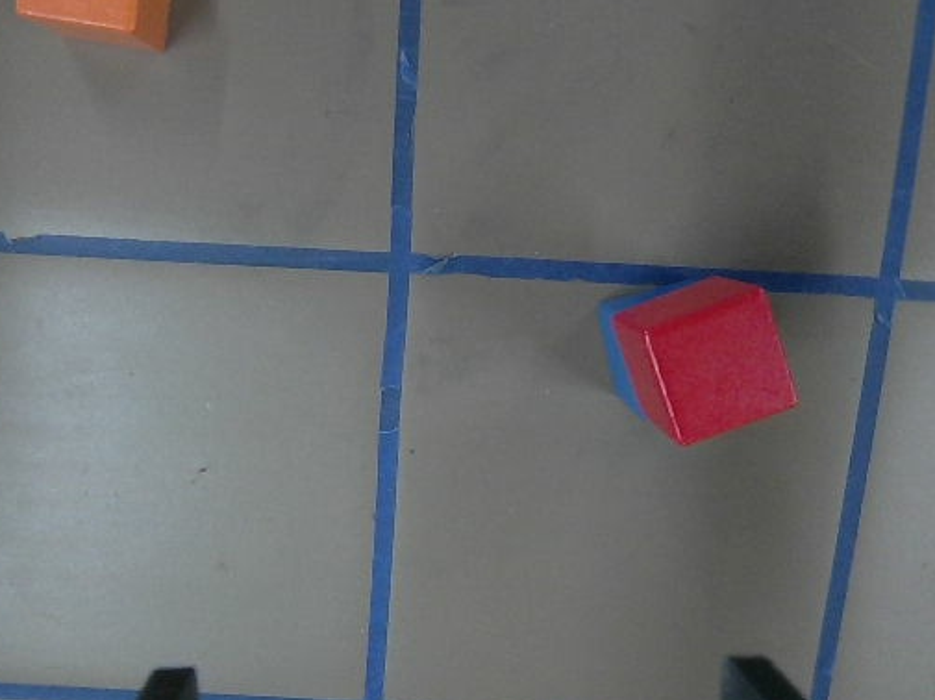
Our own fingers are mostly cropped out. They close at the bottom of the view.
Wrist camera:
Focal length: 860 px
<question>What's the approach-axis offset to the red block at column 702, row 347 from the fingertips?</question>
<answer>176 mm</answer>
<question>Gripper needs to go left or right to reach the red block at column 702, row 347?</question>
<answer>right</answer>
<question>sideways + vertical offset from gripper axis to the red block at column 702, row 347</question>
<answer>107 mm right, 47 mm up</answer>
